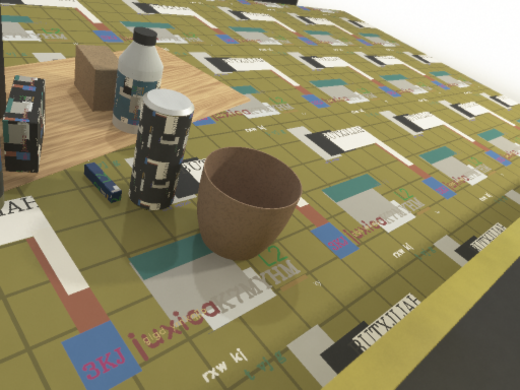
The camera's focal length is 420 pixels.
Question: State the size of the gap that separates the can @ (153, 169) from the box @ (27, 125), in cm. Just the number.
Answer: 10.3

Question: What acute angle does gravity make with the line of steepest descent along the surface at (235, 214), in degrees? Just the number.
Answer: 2

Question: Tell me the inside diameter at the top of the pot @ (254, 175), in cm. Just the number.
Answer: 10.6

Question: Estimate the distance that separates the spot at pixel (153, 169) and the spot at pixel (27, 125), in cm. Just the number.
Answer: 13.9

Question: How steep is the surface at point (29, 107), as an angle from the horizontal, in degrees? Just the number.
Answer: 0

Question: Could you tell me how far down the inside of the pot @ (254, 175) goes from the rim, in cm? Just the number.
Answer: 8.8

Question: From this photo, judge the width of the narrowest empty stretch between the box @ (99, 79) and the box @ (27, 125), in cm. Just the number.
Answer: 7.8

